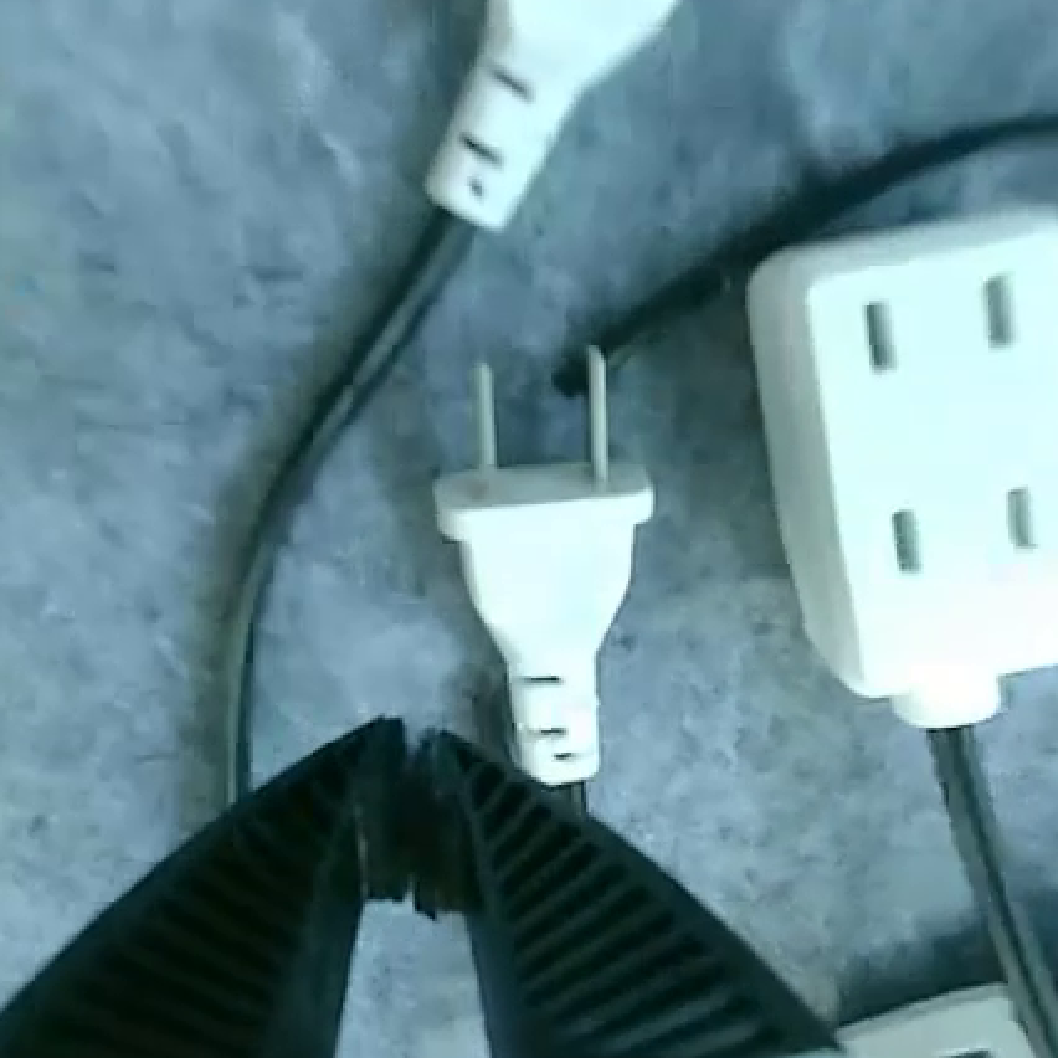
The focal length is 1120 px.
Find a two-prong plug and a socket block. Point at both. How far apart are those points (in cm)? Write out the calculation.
Two-prong plug: pixel (540, 557), depth ≈ 12.6 cm
Socket block: pixel (932, 458), depth ≈ 11.4 cm
Gap in the image plane ≈ 4.1 cm
Depth gap = 12.6 - 11.4 = 1.2 cm
Straight-line distance = sqrt(gap in the image plane^2 + depth gap^2) = sqrt(4.1^2 + 1.2^2) = 4.3 cm
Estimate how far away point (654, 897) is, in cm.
9.7
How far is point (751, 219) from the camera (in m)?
0.12
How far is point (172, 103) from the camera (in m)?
0.12
